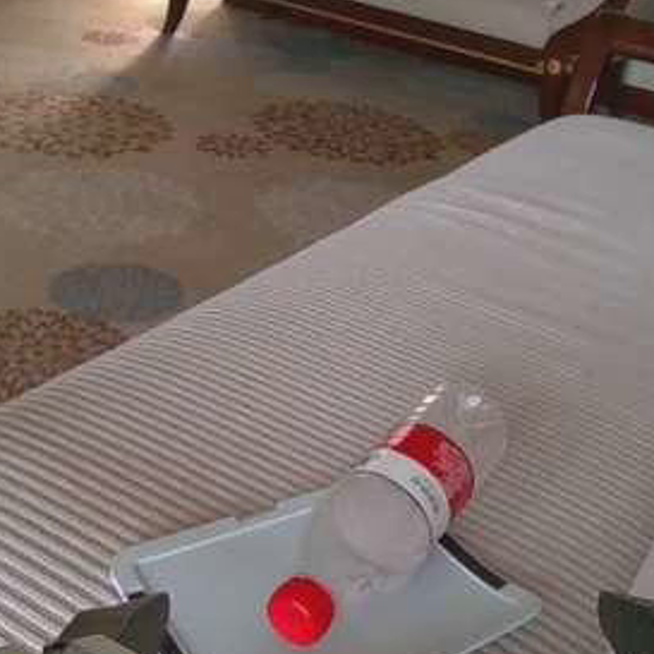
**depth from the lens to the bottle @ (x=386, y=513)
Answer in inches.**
20.2

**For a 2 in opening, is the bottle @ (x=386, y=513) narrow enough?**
Nope.

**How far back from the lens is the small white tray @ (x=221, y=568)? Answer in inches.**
20.7

